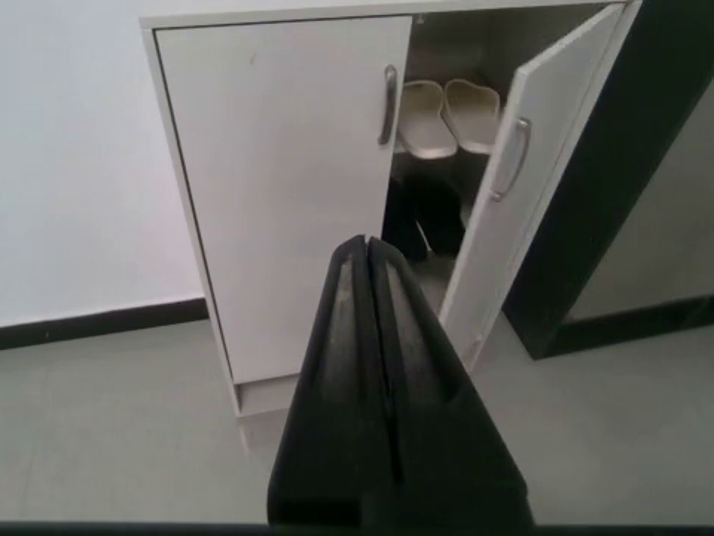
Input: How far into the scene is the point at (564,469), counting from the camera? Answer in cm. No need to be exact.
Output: 107
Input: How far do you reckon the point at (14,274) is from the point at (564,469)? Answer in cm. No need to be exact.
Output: 126
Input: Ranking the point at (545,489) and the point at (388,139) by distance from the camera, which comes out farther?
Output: point at (545,489)
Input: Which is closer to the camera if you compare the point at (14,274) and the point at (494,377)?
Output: point at (14,274)
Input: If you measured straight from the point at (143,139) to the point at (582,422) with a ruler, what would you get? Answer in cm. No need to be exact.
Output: 112
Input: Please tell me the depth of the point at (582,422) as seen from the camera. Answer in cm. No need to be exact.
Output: 115
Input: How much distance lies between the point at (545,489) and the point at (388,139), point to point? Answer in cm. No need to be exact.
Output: 84
